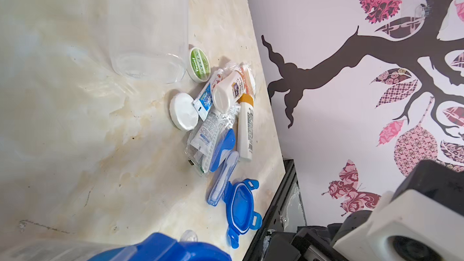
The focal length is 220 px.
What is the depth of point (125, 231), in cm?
21.1
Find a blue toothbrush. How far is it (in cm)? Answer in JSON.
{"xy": [222, 177], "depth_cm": 34.4}
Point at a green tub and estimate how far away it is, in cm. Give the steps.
Pixel: (199, 64)
Opposite edges: (196, 82), (201, 49)
Span in the image = sqrt((201 - 196)^2 + (82 - 49)^2) = 33 px
Real span: about 5.1 cm
Depth = focal length * real span / span in the image = 220 * 5.1 / 33 = 34.0 cm
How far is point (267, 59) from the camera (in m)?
0.641
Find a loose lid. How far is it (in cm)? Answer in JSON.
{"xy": [240, 207], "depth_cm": 40.2}
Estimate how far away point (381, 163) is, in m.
0.623
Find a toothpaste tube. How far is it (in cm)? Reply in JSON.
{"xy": [203, 101], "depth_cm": 31.3}
